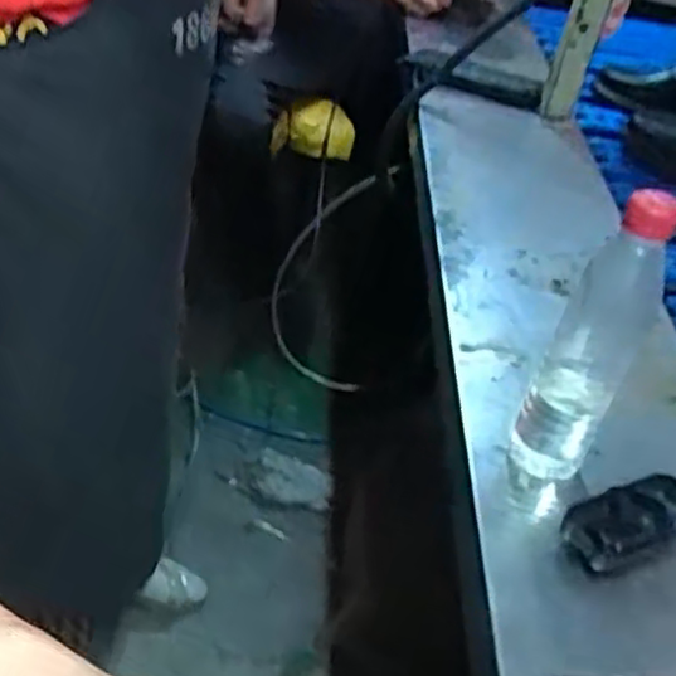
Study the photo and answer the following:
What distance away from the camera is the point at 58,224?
2.290ft

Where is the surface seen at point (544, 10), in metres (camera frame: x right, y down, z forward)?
(0.467, -0.742, 2.152)

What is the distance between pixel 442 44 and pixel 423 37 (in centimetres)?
10.2

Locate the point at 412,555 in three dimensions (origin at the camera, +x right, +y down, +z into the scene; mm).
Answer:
(135, 396, 1560)

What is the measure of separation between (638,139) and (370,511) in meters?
0.800

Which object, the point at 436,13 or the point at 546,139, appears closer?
the point at 546,139

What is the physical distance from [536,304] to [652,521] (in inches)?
12.48

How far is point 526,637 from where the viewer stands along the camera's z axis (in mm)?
568

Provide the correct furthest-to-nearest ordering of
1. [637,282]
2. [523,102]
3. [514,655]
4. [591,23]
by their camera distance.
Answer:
[523,102] > [591,23] > [637,282] > [514,655]

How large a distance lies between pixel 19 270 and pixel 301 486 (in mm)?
1146

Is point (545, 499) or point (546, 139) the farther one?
point (546, 139)

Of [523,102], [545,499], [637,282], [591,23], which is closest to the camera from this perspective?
[637,282]

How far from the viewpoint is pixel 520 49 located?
187.2cm

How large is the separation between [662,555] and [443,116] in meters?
0.930

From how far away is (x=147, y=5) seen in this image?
2.205 feet

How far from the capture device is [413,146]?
1.413 m

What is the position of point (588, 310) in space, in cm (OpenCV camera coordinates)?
(18.5, -1.8, 67.4)

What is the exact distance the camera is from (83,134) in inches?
27.05

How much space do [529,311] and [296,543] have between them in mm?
867

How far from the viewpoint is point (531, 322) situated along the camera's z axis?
898 millimetres

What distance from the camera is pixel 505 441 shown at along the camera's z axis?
747 millimetres

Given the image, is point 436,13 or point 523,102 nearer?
point 523,102

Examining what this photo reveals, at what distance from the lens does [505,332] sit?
882 millimetres
